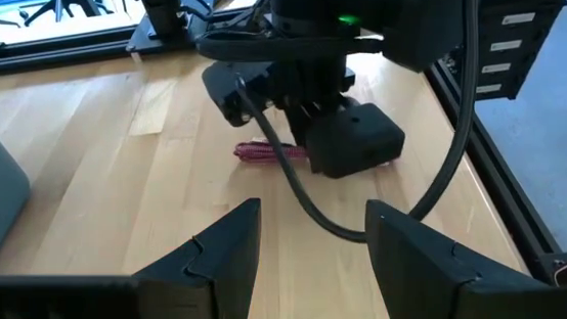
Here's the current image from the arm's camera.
Q: How much distance separates the camera from the point at (210, 252)? Tell me briefly.
A: Roughly 69 millimetres from the viewpoint.
Q: For the log: distance between the point at (471, 163) and the point at (210, 252)? Tell me briefly.
A: Looks like 325 millimetres.
Q: what is distance of the point at (199, 221) to the camera
Tell me briefly.
A: The camera is 319 millimetres from the point at (199, 221).
Q: Is the camera closer to the point at (276, 292) than to the point at (558, 108)? Return a boolean.
A: True
Q: Distance, the point at (168, 63) to the point at (558, 108)? Tell me briefly.
A: Approximately 1711 millimetres.
Q: In this picture, how far from the camera is the point at (329, 197)? Tell me briefly.
A: Around 318 millimetres.
Q: Roughly how far is the point at (276, 292) from the point at (199, 221) in the actual scene? Tell me briefly.
A: About 104 millimetres.
